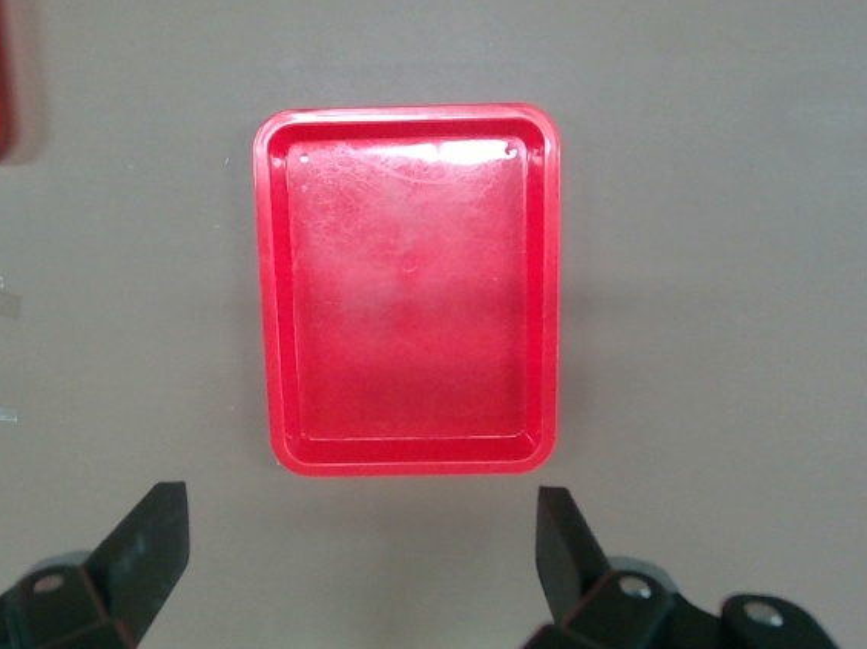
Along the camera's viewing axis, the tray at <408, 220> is twenty-one inches out.
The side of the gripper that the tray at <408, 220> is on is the right.
